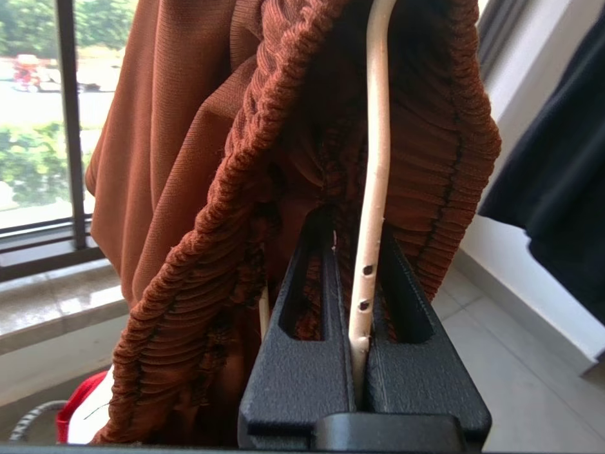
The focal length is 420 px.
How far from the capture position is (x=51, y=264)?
29.65 inches

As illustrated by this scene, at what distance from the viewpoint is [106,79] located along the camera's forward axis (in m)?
0.681

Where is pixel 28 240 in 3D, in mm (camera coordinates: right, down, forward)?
(-490, 24, 746)

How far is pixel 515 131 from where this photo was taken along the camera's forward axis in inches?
46.74

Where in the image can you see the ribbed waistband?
(233, 184)

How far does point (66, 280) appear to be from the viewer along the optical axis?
770mm

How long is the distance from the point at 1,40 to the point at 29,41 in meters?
0.033

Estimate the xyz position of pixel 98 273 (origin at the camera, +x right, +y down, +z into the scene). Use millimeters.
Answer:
(-392, 89, 801)

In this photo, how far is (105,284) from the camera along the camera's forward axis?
0.789 metres

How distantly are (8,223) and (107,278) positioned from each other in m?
0.189

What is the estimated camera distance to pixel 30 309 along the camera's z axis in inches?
28.08

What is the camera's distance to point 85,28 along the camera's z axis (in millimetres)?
625

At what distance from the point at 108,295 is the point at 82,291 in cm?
4.6

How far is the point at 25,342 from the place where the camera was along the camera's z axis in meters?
0.700
